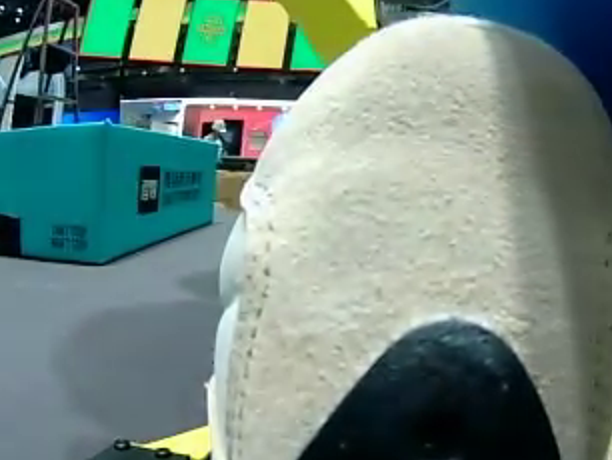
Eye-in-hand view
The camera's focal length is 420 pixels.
Query: Which lies at the greater depth: pixel (197, 67) or pixel (101, 353)?
Result: pixel (197, 67)
Query: Compute the depth of pixel (95, 53) in camera coordinates. Roughly is fine.
Result: 4.8 m
Query: Measure pixel (161, 99) to pixel (183, 427), straight line. Roughly is fine.
Result: 5.6 m
Query: Camera-to-pixel (199, 121) range? Roughly is fine.
Result: 4.9 m
Query: Which is the far one, pixel (109, 459) or pixel (161, 99)?
Result: pixel (161, 99)
